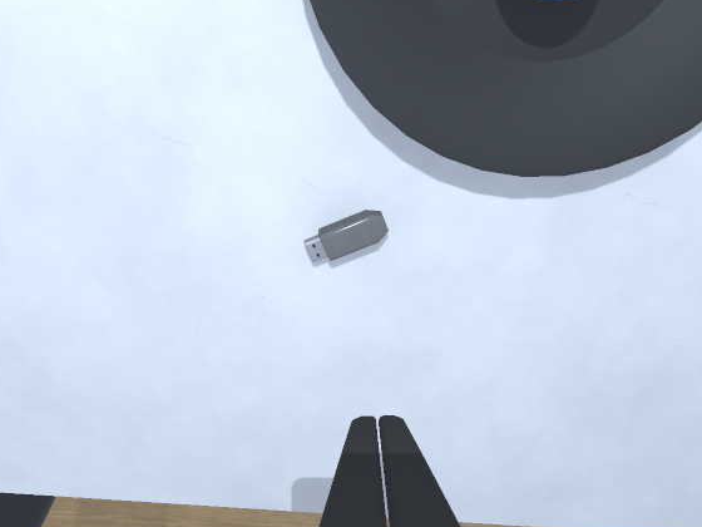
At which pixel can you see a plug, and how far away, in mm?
(347,236), 259 mm

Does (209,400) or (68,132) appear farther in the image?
(209,400)

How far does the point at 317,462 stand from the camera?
32.3 centimetres

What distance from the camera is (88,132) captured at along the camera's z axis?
0.245 m

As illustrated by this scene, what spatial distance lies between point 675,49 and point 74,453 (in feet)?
1.097

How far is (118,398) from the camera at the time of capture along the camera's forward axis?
0.298 meters

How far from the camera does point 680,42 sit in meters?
0.237

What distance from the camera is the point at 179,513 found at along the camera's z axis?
3.866 ft

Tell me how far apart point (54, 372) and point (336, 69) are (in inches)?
7.72

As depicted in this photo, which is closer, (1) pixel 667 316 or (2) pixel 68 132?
(2) pixel 68 132

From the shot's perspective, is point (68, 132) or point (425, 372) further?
point (425, 372)

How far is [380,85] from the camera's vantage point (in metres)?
0.227

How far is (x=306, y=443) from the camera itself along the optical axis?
12.51 inches

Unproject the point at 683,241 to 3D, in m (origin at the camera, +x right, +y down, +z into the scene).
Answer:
(0.155, -0.010, 0.283)

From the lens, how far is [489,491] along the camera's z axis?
0.340 meters

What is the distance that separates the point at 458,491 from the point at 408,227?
164 millimetres

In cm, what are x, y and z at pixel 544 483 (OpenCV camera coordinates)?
(11.0, 12.5, 34.1)

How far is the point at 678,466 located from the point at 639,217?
0.160m
